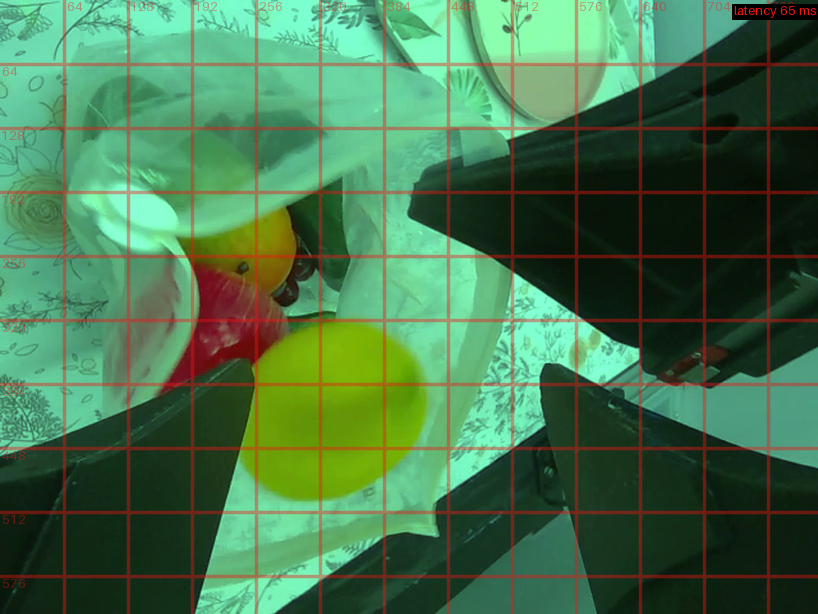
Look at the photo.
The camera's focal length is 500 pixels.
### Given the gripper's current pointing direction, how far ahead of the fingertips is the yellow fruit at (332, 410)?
About 0.5 cm

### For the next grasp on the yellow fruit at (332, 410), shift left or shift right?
Left

